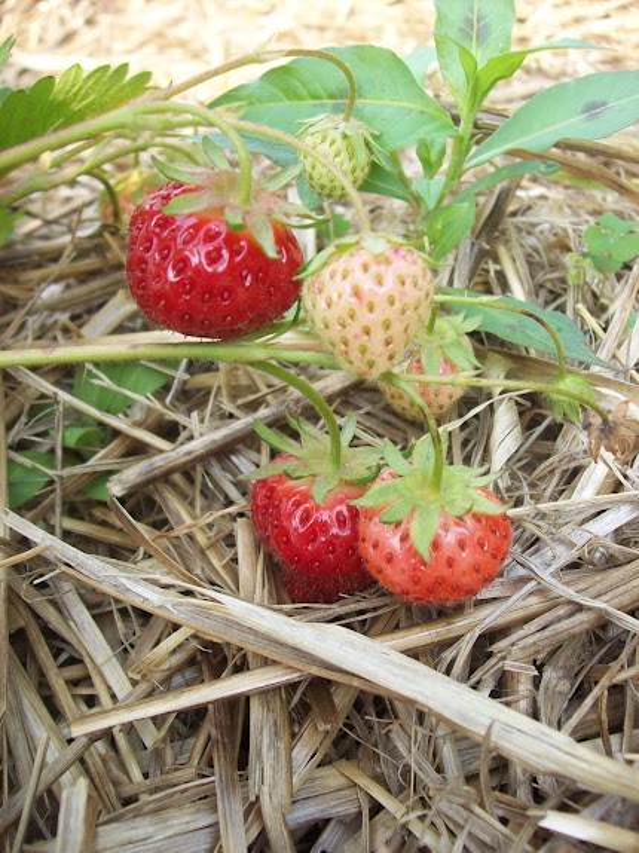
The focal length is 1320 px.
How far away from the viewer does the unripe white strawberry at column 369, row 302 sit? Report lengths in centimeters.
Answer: It's 21.9 cm away.
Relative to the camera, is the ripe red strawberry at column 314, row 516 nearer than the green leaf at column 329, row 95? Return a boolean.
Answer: true
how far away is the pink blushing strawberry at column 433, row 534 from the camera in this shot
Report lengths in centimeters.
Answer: Its depth is about 23.6 cm.
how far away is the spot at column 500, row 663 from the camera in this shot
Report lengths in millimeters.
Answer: That's 253 mm.
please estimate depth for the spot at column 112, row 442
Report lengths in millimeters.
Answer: 312 mm from the camera.
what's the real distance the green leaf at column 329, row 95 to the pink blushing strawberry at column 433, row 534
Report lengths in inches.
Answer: My estimate is 4.6 in.
